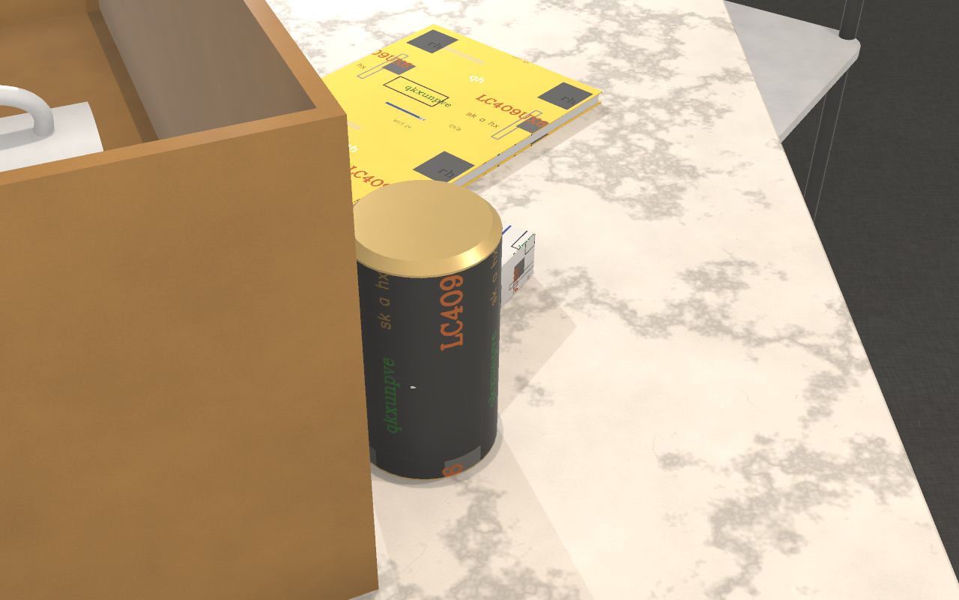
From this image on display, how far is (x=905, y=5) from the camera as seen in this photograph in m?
3.163

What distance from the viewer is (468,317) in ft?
1.559

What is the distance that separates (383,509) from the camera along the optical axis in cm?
51.7

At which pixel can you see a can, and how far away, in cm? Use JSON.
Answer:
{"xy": [429, 325], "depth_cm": 47.0}

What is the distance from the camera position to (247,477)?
1.364 feet

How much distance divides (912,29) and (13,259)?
3070 millimetres

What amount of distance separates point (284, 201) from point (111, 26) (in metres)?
0.567

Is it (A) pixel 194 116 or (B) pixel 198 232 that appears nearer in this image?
(B) pixel 198 232

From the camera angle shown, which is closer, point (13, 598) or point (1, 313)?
point (1, 313)

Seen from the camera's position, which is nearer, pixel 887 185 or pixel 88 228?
pixel 88 228

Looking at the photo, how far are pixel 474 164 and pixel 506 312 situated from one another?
133mm

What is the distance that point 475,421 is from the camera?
51.5cm

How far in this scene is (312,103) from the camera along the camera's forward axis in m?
0.352

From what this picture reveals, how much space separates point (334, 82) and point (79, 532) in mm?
466

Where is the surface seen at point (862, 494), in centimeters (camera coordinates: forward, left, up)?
(52.7, -17.1, -8.7)

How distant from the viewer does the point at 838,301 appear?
635 mm

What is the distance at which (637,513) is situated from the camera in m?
0.517

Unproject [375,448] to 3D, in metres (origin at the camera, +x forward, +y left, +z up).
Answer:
(0.524, 0.046, -0.066)
